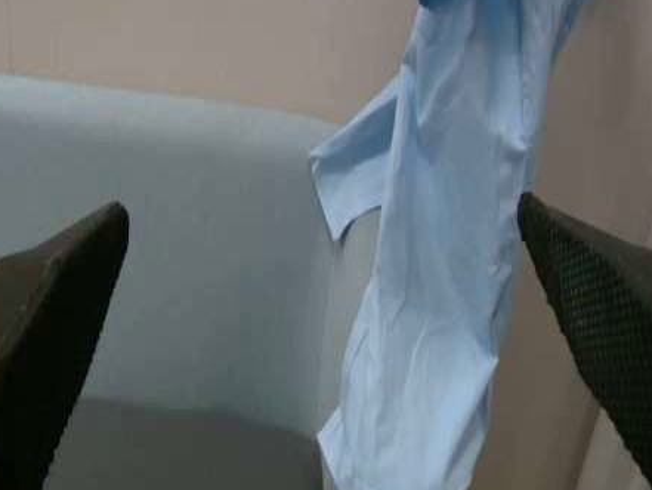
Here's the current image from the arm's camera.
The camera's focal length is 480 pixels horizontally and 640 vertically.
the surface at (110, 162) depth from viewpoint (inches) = 27.4
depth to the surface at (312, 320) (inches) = 30.1
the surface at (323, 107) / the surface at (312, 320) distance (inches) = 10.3
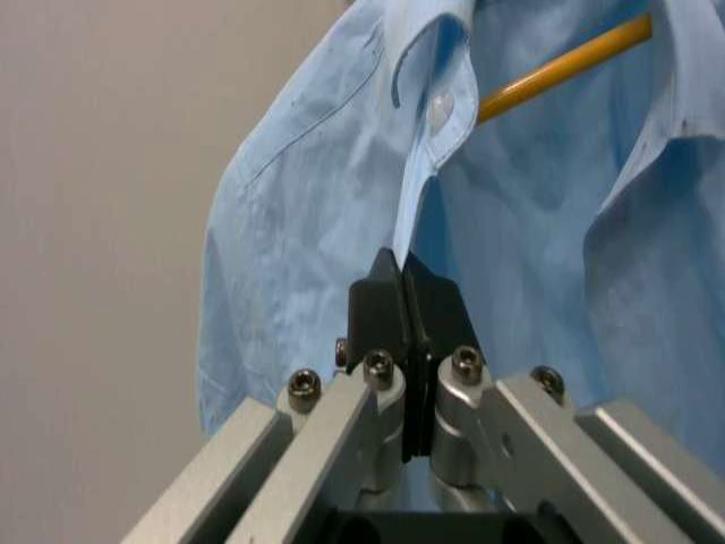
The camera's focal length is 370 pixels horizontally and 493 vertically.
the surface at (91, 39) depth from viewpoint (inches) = 20.0
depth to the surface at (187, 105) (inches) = 22.7
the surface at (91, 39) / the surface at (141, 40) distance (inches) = 2.5
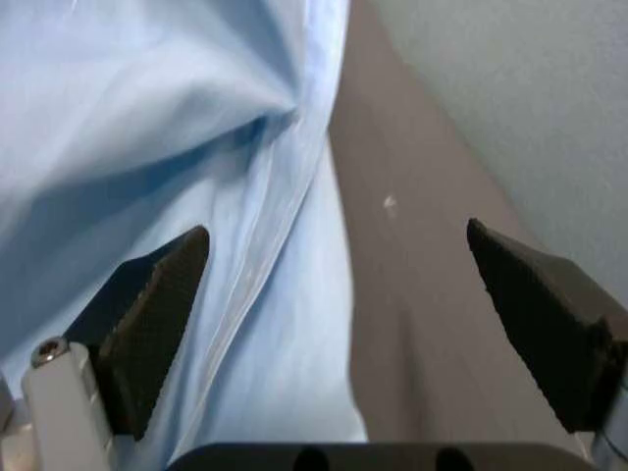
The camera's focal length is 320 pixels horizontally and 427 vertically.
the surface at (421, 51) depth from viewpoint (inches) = 16.6
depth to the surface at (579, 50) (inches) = 12.7
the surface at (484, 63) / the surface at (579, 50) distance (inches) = 3.5
